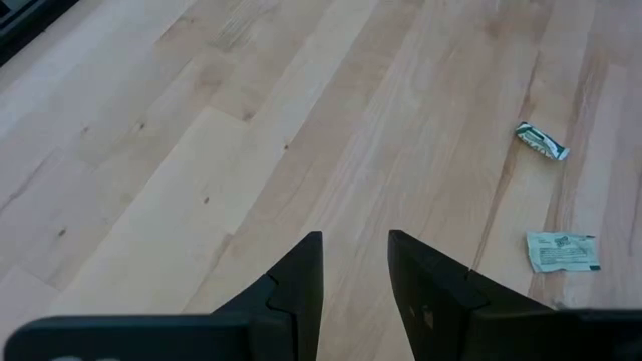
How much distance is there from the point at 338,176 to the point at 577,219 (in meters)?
0.215

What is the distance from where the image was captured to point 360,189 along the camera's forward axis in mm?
287

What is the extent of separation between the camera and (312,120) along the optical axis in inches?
12.29

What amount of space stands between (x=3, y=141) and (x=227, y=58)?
0.215 m

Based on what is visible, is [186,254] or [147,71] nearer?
[186,254]

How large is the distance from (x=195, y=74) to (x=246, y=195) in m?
0.143

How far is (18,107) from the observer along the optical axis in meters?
0.305

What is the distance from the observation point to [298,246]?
3.63 inches

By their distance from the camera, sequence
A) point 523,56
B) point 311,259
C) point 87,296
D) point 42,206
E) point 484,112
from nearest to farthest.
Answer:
point 311,259 < point 87,296 < point 42,206 < point 484,112 < point 523,56

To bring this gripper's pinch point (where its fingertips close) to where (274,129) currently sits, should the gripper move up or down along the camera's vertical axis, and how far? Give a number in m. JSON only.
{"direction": "up", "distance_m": 0.070}

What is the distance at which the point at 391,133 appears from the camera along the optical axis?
310 mm

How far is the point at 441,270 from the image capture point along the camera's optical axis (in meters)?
0.075

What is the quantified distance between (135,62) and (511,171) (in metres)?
0.385

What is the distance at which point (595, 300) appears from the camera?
0.849ft

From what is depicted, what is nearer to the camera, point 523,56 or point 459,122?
point 459,122

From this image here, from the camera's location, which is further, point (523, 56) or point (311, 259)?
point (523, 56)

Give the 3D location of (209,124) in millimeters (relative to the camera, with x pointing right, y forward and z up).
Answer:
(-108, 306, 56)

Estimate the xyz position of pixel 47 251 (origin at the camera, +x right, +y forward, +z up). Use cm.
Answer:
(-22.1, 25.7, -5.4)

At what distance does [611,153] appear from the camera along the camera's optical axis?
312 millimetres

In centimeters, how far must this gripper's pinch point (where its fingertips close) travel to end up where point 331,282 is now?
15.8

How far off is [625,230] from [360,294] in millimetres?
242

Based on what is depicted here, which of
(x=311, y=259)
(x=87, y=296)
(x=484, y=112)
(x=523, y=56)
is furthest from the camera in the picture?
(x=523, y=56)

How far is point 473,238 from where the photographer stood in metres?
0.274

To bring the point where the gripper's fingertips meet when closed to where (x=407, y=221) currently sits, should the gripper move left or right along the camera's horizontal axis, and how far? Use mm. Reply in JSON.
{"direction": "right", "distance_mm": 62}

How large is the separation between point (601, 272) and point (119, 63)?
48.5 centimetres

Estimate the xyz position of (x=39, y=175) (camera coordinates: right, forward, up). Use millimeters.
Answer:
(-248, 280, 7)

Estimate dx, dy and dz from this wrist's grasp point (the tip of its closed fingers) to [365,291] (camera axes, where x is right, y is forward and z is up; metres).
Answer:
(0.023, 0.146, -0.065)
